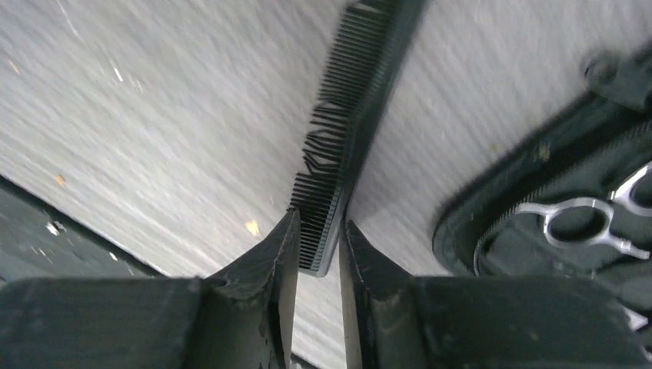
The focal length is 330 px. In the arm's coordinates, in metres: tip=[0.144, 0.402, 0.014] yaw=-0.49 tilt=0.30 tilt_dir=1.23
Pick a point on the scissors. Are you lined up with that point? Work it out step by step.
Scissors: pixel (621, 197)
Spot straight below the gripper: (321, 223)
Gap right in the picture ≈ 0.113 m
Gap up in the picture ≈ 0.025 m
Picture right, in the arm's axes = (cos(yaw), sin(yaw)) = (cos(-0.49), sin(-0.49)) = (0.882, -0.471)
Picture up, in the arm's axes = (-sin(yaw), cos(yaw)) = (0.471, 0.882)
Move = gap right · picture right + gap up · picture up = 0.113 · (0.882, -0.471) + 0.025 · (0.471, 0.882) = (0.111, -0.031) m
New position = tip + move = (0.144, 0.402) + (0.111, -0.031) = (0.255, 0.371) m
Distance to move = √(0.111² + (-0.031)²) = 0.115 m
Lined up (within 0.02 m)? 0.115 ≥ 0.02, so no
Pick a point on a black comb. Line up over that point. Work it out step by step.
Black comb: pixel (379, 22)
Spot straight below the gripper: (321, 223)
Gap right in the picture ≈ 0.018 m
Gap up in the picture ≈ 0.082 m
Picture right, in the arm's axes = (cos(yaw), sin(yaw)) = (cos(-0.49), sin(-0.49)) = (0.882, -0.471)
Picture up, in the arm's axes = (-sin(yaw), cos(yaw)) = (0.471, 0.882)
Move = gap right · picture right + gap up · picture up = 0.018 · (0.882, -0.471) + 0.082 · (0.471, 0.882) = (0.054, 0.064) m
New position = tip + move = (0.144, 0.402) + (0.054, 0.064) = (0.198, 0.466) m
Distance to move = √(0.054² + 0.064²) = 0.084 m
Lined up to begin with (within 0.02 m)? 0.084 ≥ 0.02, so no
